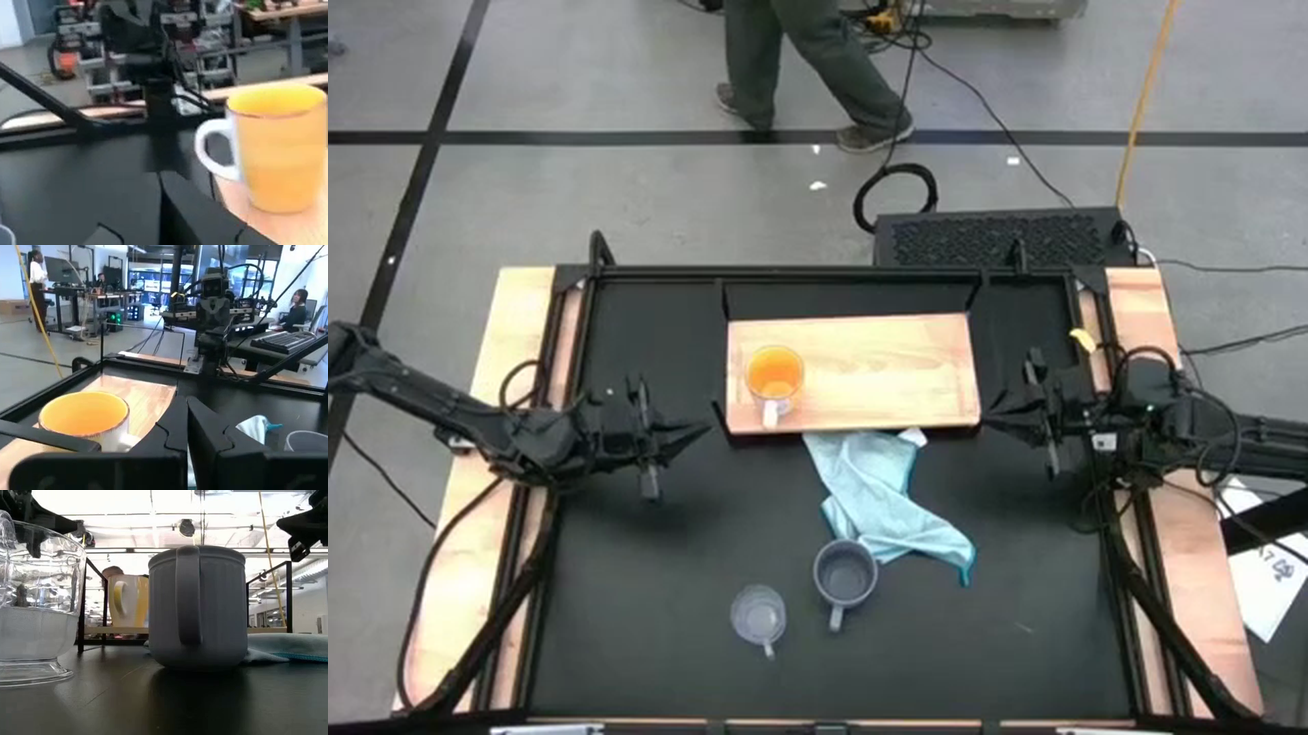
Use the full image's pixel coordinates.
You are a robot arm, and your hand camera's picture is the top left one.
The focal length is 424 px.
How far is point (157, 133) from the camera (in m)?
0.72
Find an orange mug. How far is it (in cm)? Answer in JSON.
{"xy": [280, 146], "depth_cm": 34.9}
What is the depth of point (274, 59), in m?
3.25
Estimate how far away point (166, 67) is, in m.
0.72
